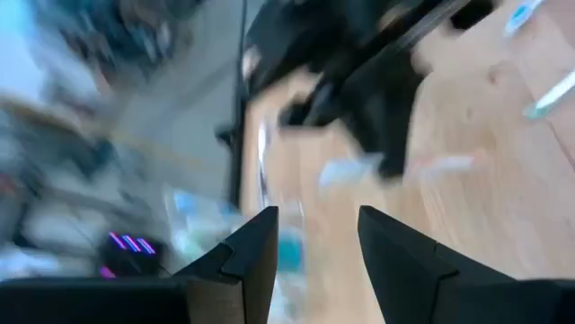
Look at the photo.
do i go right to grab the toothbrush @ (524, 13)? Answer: yes
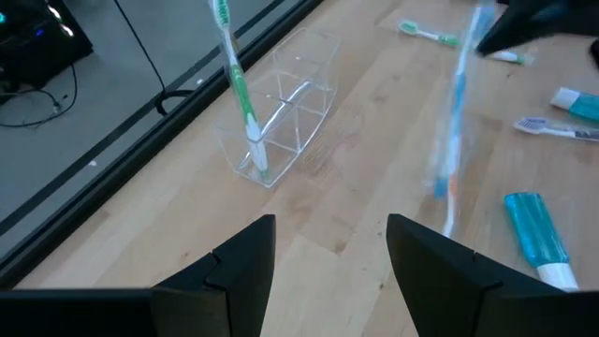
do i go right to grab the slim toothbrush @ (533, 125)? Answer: yes
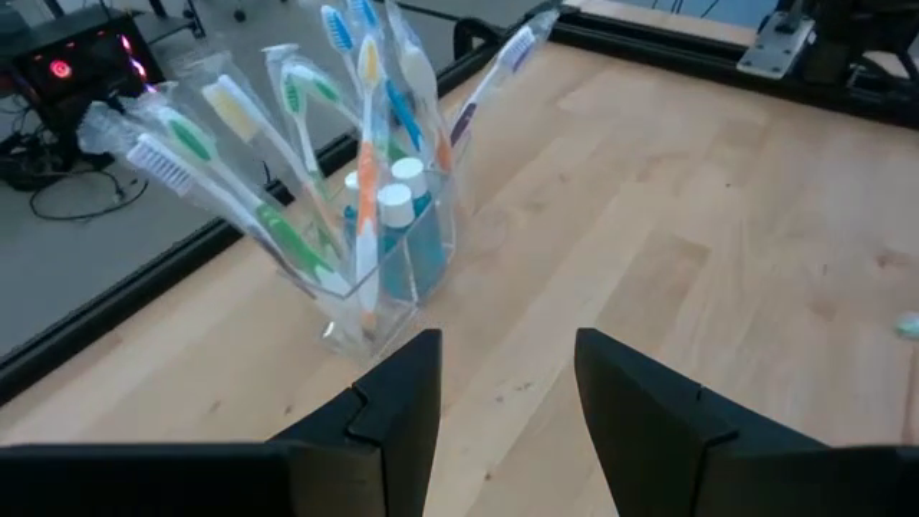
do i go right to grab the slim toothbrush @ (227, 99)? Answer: no
